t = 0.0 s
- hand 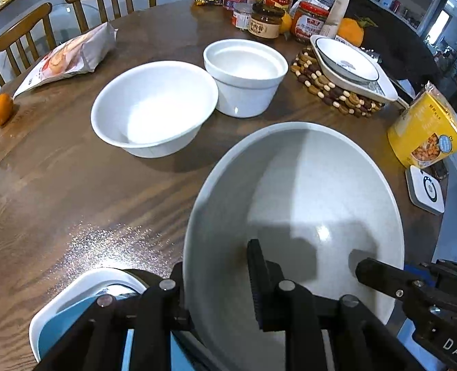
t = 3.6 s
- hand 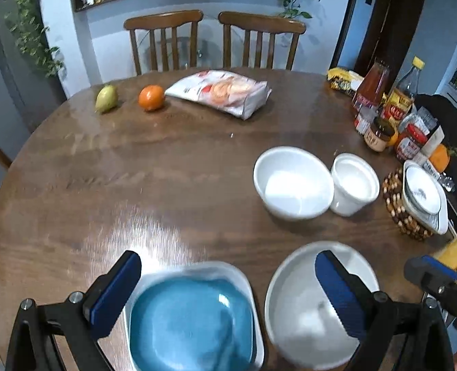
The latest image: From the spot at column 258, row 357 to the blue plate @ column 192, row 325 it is 0.084 metres.
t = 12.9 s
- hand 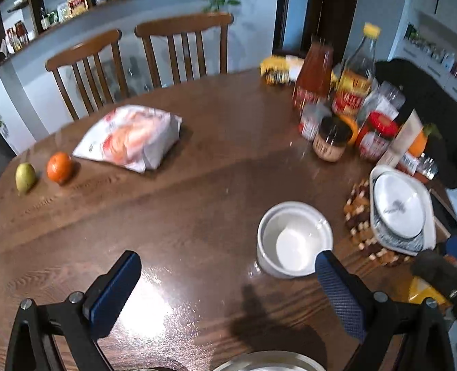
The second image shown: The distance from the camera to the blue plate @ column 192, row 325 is 0.196 metres.
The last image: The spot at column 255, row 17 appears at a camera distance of 1.070 metres.
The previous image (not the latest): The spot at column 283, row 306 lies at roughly 0.203 metres from the camera.
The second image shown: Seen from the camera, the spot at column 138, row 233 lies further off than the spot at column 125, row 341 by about 0.090 metres.
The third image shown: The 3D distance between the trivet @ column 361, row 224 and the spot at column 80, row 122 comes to 0.661 metres.
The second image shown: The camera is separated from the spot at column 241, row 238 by 0.276 metres.
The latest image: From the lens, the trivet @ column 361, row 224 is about 0.261 metres away.
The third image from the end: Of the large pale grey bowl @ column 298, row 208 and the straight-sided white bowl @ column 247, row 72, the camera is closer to the large pale grey bowl.
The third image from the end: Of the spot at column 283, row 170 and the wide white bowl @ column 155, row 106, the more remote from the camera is the wide white bowl @ column 155, row 106.
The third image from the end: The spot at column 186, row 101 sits 0.211 metres from the camera.
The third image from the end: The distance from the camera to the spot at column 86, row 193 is 0.171 metres.
